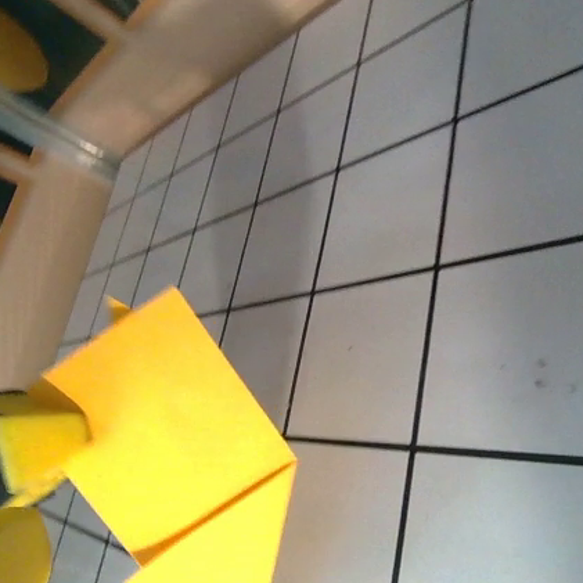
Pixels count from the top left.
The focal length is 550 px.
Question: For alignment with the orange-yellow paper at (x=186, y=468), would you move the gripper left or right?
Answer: Left

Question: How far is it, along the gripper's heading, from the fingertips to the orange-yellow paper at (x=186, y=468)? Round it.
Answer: 5 inches

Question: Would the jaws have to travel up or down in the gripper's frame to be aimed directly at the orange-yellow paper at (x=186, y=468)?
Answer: Down

